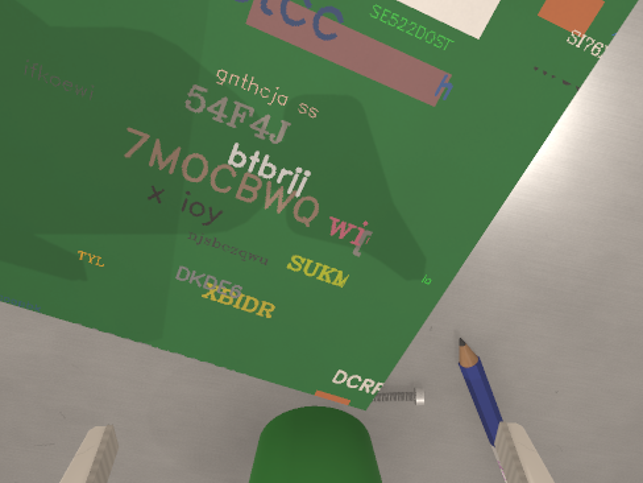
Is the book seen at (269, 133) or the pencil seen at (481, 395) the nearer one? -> the book
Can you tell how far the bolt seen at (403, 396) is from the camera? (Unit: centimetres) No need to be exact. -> about 25 centimetres
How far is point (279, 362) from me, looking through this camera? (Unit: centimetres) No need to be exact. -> about 21 centimetres
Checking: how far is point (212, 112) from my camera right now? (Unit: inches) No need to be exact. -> about 6 inches
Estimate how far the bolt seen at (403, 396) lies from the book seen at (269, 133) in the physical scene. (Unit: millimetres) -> about 137 millimetres
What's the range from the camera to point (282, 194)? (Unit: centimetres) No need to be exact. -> about 18 centimetres
